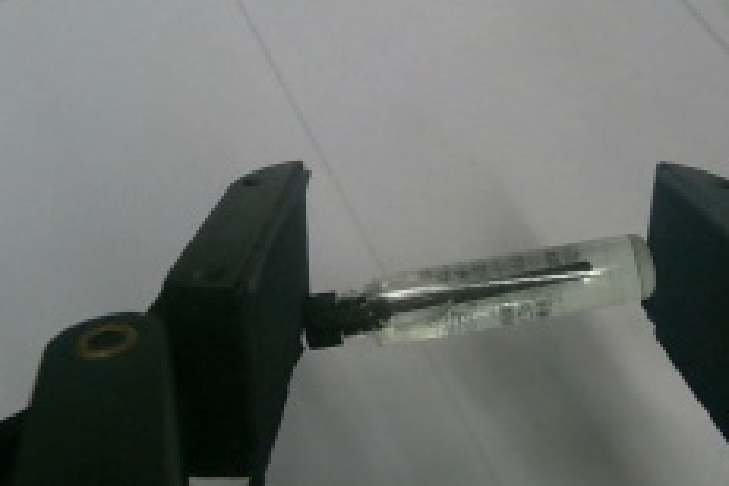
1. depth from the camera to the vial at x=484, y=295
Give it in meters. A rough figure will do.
0.08 m
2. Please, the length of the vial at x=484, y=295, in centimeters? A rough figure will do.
4 cm
